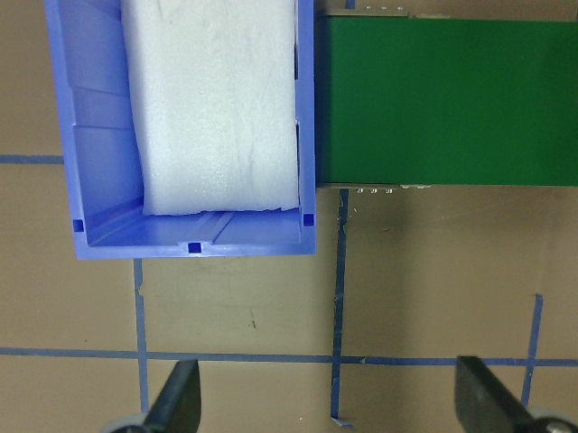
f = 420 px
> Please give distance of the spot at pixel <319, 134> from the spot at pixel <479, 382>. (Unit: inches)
11.8 inches
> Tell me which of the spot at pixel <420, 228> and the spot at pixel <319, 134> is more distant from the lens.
the spot at pixel <420, 228>
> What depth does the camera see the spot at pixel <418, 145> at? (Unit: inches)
15.6 inches
